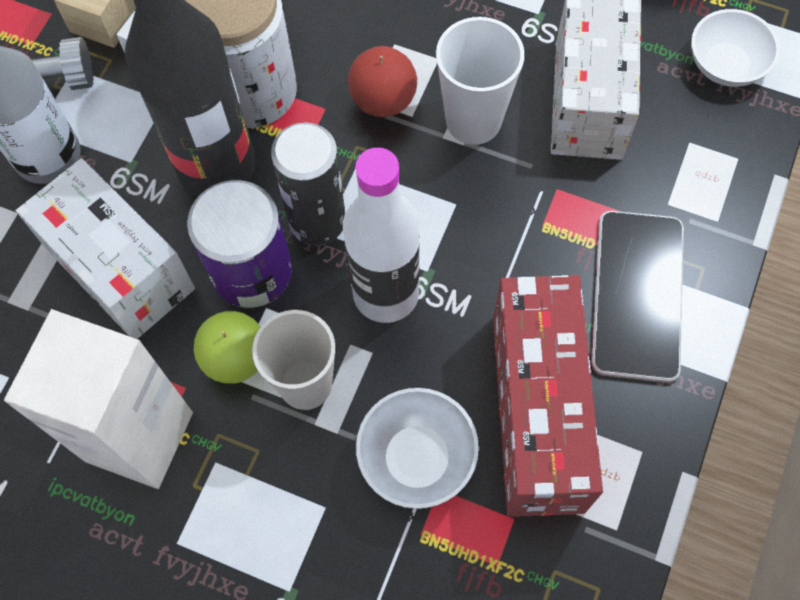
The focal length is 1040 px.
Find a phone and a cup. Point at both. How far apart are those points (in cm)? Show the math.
Phone: pixel (638, 297), depth ~ 92.2 cm
Cup: pixel (478, 65), depth ~ 96.4 cm
Gap in the image plane ~ 25.7 cm
Depth gap = 96.4 - 92.2 = 4.2 cm
Total distance = sqrt(gap in the image plane**2 + depth gap**2) = sqrt(25.7**2 + 4.2**2) = 26.0 cm
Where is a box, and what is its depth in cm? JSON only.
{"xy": [101, 398], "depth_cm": 70.5}
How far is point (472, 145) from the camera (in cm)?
99.0
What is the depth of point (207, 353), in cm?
86.2
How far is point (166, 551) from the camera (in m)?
0.85
